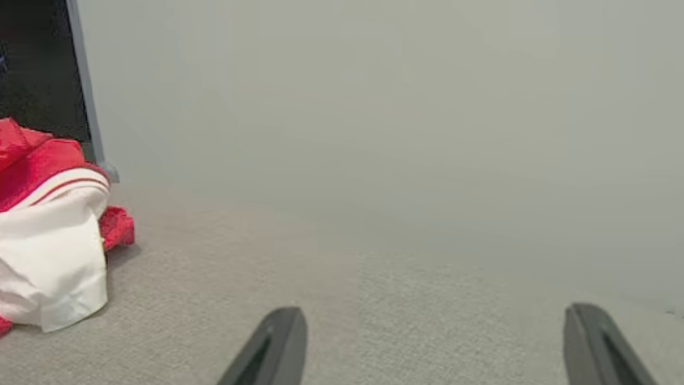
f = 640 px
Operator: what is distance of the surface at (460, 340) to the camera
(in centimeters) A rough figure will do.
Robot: The surface at (460, 340) sits about 37cm away.
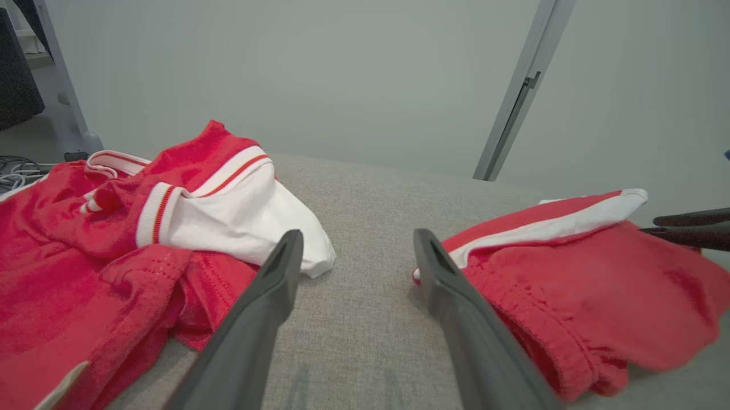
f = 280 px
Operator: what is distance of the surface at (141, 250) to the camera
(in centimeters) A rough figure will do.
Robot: The surface at (141, 250) sits about 14cm away.
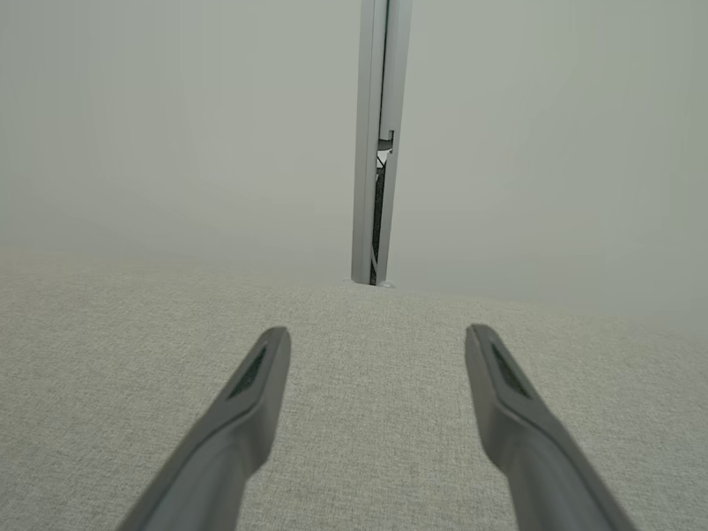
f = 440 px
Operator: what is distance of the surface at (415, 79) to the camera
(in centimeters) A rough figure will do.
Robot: The surface at (415, 79) sits about 68cm away.
